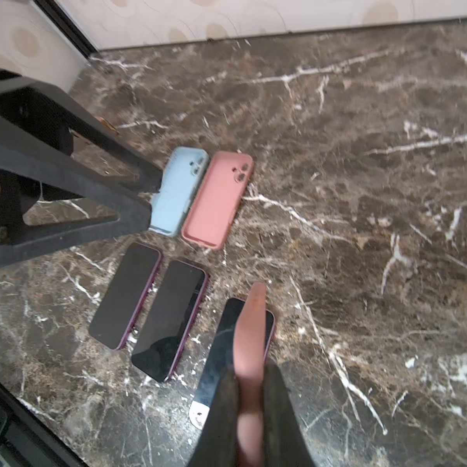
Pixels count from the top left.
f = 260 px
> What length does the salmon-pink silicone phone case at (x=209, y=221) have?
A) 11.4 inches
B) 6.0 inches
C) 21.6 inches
B
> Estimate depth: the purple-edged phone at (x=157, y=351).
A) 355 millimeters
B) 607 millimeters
A
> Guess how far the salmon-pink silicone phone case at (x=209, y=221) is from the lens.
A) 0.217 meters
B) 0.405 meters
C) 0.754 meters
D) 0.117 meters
B
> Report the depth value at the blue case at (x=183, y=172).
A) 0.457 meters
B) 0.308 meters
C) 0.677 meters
A
